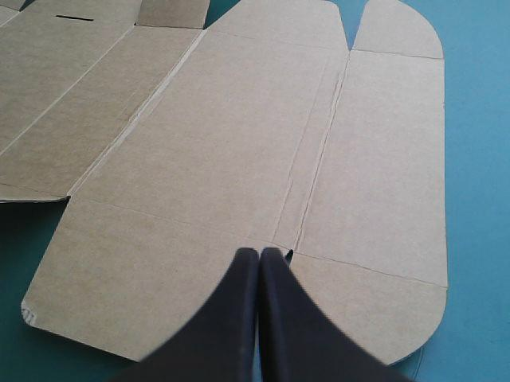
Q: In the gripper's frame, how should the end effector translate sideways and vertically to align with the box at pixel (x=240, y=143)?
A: 1.4 centimetres to the left, 2.7 centimetres down
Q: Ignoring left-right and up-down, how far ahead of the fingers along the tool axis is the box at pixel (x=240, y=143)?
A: 23.6 centimetres
